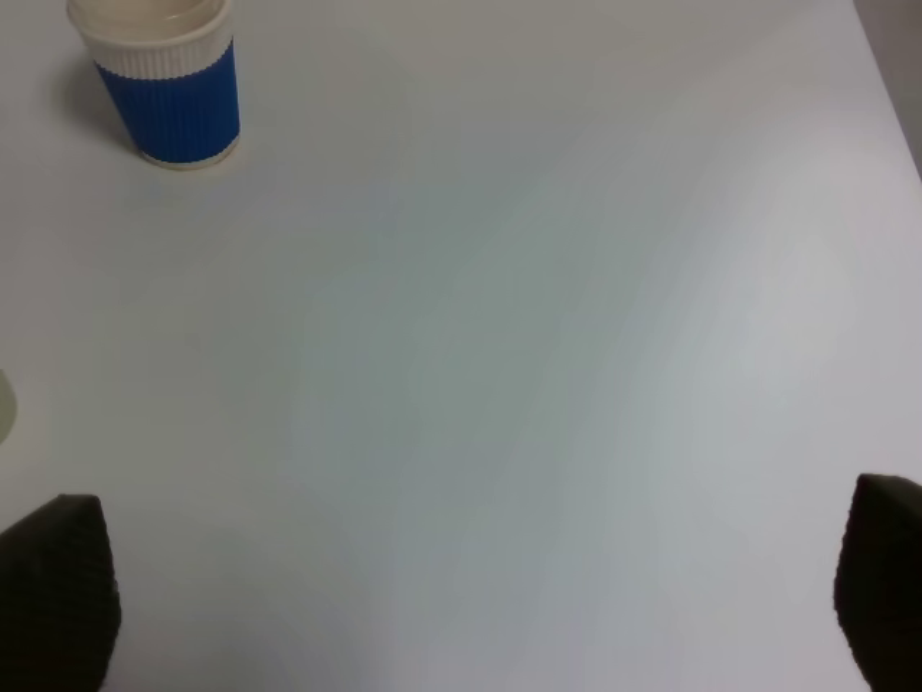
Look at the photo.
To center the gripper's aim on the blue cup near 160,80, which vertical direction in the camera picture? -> up
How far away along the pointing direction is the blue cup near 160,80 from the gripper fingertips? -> 33.4 cm
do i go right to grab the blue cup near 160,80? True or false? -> false
